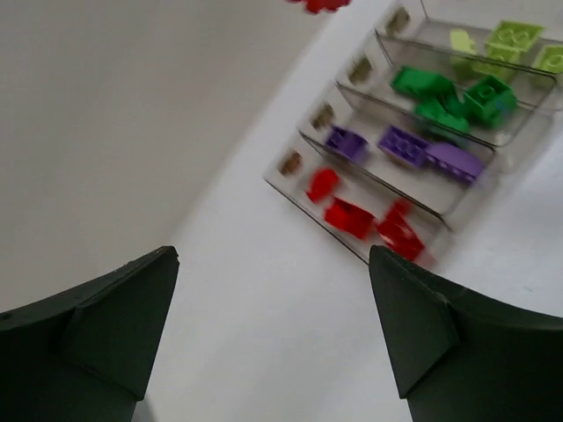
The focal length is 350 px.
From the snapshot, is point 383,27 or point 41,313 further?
point 383,27

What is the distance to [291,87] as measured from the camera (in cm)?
59.6

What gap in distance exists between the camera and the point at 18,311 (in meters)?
0.08

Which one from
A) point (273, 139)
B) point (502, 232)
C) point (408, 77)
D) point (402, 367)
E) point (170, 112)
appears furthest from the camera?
point (273, 139)

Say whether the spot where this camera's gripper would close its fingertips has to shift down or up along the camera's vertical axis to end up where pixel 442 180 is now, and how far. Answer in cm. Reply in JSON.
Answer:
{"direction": "up", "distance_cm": 5.6}

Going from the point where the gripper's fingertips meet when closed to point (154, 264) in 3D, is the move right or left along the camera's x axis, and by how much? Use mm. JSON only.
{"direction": "left", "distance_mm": 41}

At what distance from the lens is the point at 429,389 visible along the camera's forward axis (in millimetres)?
88

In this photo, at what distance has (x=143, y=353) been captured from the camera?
0.12m

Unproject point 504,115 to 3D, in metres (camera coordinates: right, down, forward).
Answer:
(0.232, -0.106, 0.359)

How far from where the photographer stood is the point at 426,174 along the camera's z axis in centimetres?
40.2

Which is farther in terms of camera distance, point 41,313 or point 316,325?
point 316,325

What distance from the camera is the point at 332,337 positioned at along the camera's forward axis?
399 mm

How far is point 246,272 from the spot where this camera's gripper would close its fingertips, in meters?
0.37

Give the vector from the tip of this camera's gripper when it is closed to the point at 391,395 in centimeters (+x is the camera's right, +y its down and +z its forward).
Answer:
(11.3, 16.4, 19.3)

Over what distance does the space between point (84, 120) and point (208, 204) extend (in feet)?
0.77

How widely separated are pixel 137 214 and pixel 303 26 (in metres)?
0.42

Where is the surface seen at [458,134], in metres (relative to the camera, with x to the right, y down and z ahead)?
(0.172, -0.081, 0.337)

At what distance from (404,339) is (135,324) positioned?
0.09 metres

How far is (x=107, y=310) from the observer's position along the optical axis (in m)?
0.09

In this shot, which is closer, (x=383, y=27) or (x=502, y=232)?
(x=502, y=232)

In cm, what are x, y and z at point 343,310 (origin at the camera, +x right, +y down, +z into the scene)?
(6.9, 11.1, 40.2)

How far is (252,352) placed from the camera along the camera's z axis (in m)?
0.45

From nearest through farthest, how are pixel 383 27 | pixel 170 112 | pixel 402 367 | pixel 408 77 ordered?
pixel 402 367, pixel 408 77, pixel 383 27, pixel 170 112

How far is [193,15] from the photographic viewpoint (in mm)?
467

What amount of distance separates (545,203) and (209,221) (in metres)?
0.47

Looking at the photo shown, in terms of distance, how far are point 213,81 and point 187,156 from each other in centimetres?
12.7

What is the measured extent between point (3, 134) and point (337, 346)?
1.545 feet
